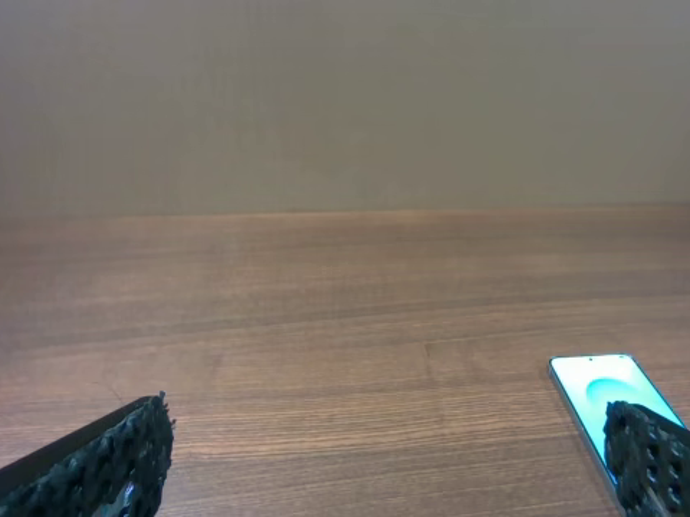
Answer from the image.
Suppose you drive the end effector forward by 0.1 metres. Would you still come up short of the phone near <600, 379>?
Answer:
yep
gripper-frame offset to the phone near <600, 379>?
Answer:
right by 15.0 centimetres; down by 15.9 centimetres; forward by 20.0 centimetres
